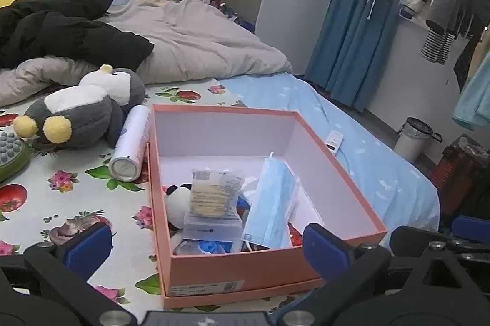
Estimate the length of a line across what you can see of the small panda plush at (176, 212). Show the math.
Physical size ≈ 5.9 cm
Opposite edges: (176, 228), (178, 186)
Apparent size = sqrt((178 - 176)^2 + (228 - 186)^2) = 42 px
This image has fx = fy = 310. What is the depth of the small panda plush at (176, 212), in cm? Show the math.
Depth = focal length * physical size / apparent size = 310 * 5.9 / 42 = 43.5 cm
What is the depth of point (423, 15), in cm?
129.3
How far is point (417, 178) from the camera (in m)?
0.750
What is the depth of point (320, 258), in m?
0.113
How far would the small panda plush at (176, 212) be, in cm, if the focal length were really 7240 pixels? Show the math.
Depth = focal length * physical size / apparent size = 7240 * 5.9 / 42 = 1017.0 cm
